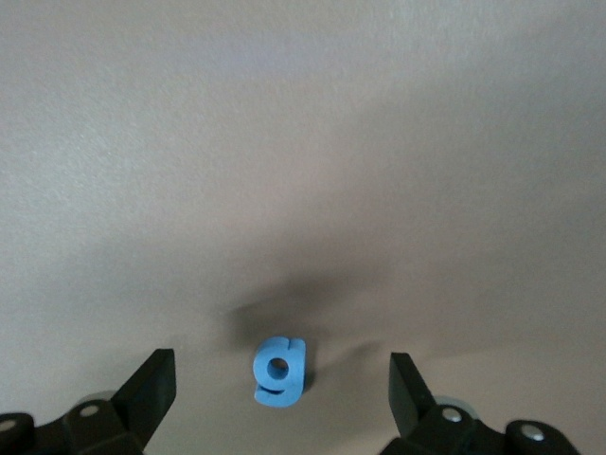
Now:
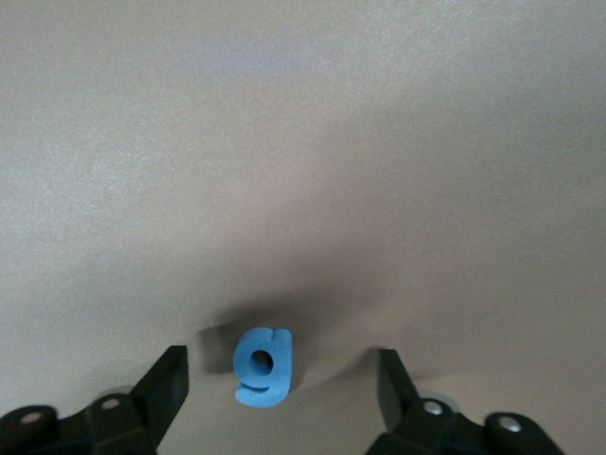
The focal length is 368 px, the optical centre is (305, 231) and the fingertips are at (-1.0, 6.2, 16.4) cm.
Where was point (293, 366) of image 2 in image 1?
[307, 364]
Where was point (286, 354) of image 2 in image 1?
[300, 361]
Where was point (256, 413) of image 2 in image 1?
[272, 410]
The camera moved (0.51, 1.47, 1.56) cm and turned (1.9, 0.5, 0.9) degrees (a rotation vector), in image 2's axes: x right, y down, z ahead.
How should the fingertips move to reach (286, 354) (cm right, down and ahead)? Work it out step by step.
In image 1: (300, 361)
Lens distortion: small
Without the rotation = (300, 361) rotated by (-1.9, -0.5, -0.9) degrees = (299, 375)
Shift in y = 375 - 354 = 21 px
Pixels from centre = 375 - 231 = 144 px
Depth = (focal length * move down - pixels from centre * move ahead) / shift = (368 * 1.47 - 144 * 1.56) / 21 = (540.96 - 224.64) / 21 = 316.32 / 21 = 15.1 cm
Right of the camera = (x - centre x) * depth / focal length = (286 - 305) * 15.1 / 368 = -0.8 cm
Down from the camera = (y - centre y) * depth / focal length = (354 - 231) * 15.1 / 368 = 5.0 cm
From the fingertips = (right, down, depth) - fingertips = (-0.8, 5.0, 15.1) - (-1.0, 6.2, 16.4) = (0.2, -1.2, -1.3) cm
Would closing now pinch that exact spot? maybe
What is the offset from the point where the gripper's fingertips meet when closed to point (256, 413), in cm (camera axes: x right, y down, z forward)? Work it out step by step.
In image 1: (272, 410)
Lens distortion: small
Without the rotation = (272, 410) rotated by (-1.9, -0.5, -0.9) degrees = (271, 426)
Shift in x = 271 - 256 = 15 px
Pixels from centre = 271 - 305 = -34 px
Depth = (focal length * move right - pixels from centre * move ahead) / shift = (368 * 0.51 - (-34) * 1.56) / 15 = (187.68 - (-53.04)) / 15 = 240.72 / 15 = 16.0 cm
Right of the camera = (x - centre x) * depth / focal length = (256 - 305) * 16.0 / 368 = -2.1 cm
Down from the camera = (y - centre y) * depth / focal length = (413 - 231) * 16.0 / 368 = 7.9 cm
From the fingertips = (right, down, depth) - fingertips = (-2.1, 7.9, 16.0) - (-1.0, 6.2, 16.4) = (-1.1, 1.7, -0.4) cm
Would closing now pinch that exact spot? maybe
